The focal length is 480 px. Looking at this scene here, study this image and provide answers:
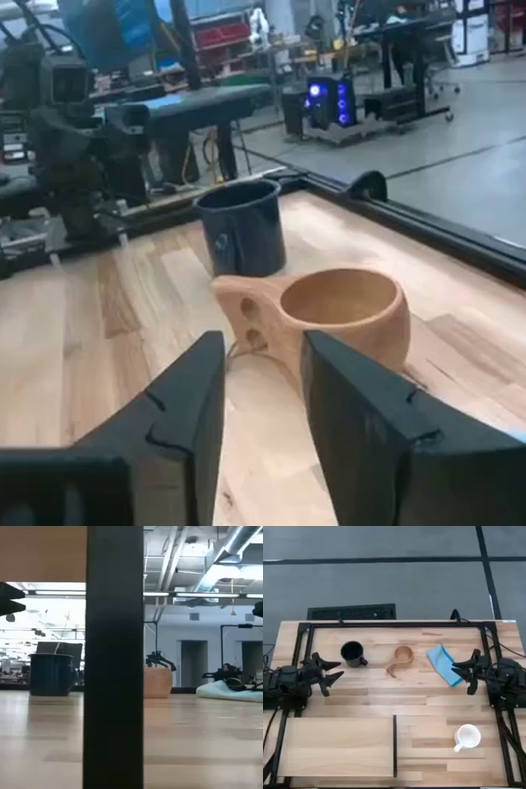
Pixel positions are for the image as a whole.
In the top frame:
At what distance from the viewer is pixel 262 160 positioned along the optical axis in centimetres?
486.0

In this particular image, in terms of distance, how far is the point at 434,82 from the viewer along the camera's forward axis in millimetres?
5237

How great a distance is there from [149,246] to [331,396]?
0.637 metres

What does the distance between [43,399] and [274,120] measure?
5.851 m

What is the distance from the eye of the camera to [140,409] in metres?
0.067

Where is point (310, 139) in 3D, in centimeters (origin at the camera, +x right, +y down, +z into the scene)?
(50.6, -135.6, 528.3)

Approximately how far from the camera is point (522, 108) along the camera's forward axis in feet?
15.830

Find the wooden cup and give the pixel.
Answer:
(337, 317)

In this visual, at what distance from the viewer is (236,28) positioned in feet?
16.656

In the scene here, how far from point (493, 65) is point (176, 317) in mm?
6571

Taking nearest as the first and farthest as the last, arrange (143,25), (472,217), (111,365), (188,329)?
(111,365)
(188,329)
(143,25)
(472,217)

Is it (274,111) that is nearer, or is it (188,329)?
(188,329)

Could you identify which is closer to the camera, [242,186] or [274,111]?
[242,186]

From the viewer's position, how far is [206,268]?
58.7 cm

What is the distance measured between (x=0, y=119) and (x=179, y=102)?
0.649 metres

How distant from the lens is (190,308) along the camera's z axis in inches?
19.65

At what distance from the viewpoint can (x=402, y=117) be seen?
4955 mm

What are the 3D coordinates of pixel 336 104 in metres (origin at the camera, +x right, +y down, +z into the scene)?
(0.739, -1.620, 4.934)
